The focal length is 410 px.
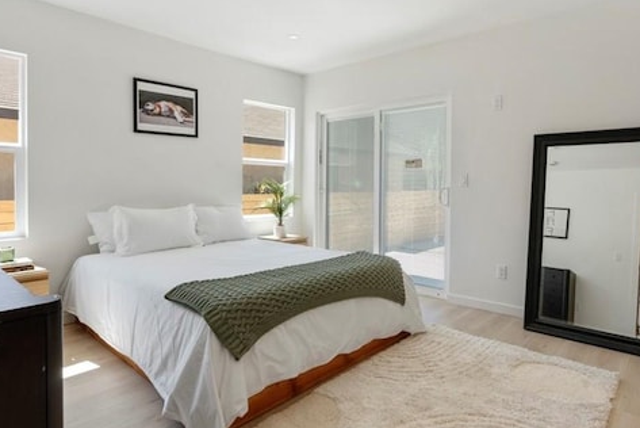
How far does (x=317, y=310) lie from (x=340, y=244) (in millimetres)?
2726

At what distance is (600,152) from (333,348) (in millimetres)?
2360

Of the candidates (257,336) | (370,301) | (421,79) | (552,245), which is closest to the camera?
(257,336)

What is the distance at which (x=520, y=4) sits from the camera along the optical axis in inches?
115

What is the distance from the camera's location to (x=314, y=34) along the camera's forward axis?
12.0 feet

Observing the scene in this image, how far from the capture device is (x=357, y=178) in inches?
185

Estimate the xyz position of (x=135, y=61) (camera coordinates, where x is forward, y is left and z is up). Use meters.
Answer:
(3.66, 1.58, 1.33)

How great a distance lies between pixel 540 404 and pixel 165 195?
3.37m

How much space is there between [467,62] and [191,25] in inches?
95.1

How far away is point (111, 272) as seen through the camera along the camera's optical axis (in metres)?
2.76

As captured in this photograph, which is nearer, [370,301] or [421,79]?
[370,301]

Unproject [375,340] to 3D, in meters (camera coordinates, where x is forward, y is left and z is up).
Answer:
(2.69, -0.37, -0.82)

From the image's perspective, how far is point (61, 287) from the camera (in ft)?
11.2

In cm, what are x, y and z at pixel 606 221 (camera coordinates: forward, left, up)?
(282, -206, -5)

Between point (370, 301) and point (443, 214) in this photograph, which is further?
point (443, 214)

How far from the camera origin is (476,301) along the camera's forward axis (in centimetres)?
365

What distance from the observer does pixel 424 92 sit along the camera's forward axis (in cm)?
390

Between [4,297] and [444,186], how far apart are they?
3558 mm

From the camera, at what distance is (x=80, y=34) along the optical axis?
334cm

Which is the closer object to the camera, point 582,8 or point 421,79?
point 582,8

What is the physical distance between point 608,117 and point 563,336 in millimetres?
1636

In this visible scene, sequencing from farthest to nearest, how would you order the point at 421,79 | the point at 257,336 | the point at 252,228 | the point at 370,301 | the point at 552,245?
the point at 252,228, the point at 421,79, the point at 552,245, the point at 370,301, the point at 257,336

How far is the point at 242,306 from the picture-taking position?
1.92m
